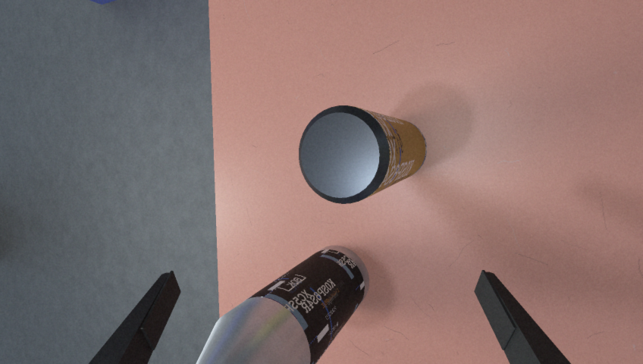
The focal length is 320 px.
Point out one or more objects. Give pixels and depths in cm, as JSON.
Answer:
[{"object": "bottle", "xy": [292, 313], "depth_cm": 20.8}, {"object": "can", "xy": [357, 153], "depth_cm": 16.3}]

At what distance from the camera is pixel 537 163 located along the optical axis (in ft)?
0.789

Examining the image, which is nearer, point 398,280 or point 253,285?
point 398,280

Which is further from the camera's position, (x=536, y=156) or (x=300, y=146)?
(x=536, y=156)

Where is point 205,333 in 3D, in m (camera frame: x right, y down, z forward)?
(-0.493, 0.645, 1.354)

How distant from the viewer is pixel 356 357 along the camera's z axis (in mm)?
330

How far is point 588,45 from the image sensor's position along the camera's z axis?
220 mm

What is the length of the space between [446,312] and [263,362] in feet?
0.590

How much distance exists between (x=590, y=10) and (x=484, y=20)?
6.5cm

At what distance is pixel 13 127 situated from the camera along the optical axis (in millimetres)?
1915

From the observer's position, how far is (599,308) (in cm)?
23.4

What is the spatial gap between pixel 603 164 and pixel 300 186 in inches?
9.80

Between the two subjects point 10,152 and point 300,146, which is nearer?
point 300,146

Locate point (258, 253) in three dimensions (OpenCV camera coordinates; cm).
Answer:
(-7.4, 8.4, 37.3)

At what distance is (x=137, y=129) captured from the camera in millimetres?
1404

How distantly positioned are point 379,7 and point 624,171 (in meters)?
0.223

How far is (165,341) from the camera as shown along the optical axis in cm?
148.4

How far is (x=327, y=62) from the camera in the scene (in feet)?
1.008
